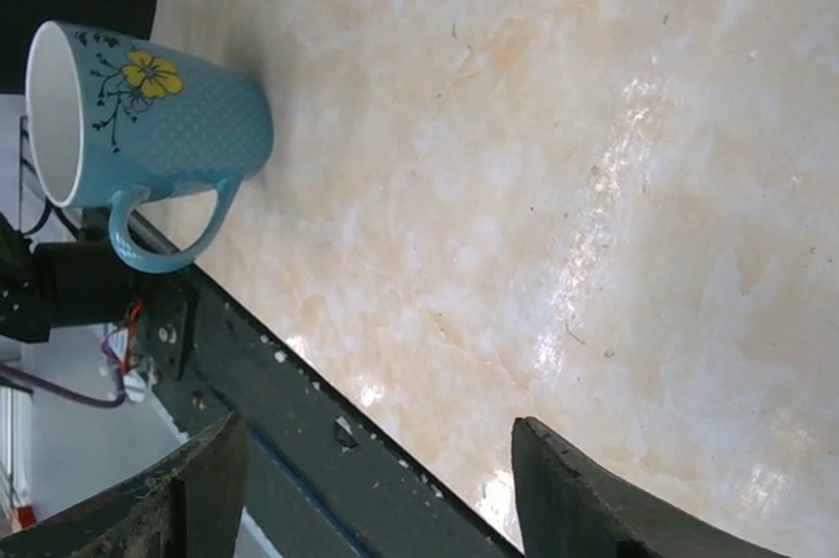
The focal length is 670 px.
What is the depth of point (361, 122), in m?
0.307
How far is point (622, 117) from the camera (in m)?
0.215
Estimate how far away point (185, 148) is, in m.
0.320
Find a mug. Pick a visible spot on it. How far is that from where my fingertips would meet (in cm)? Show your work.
Where the fingertips would meet: pixel (378, 429), depth ~ 14.9 cm
Mug: pixel (148, 121), depth ~ 30.0 cm
Forward = object depth - fingertip depth = 30.0 - 14.9 = 15.1 cm
Right of the fingertips ~ -10.8 cm
Down from the fingertips ~ -11.8 cm
Total distance = sqrt(forward**2 + right**2 + down**2) = sqrt(15.1**2 + (-10.8)**2 + (-11.8)**2) = 22.0 cm
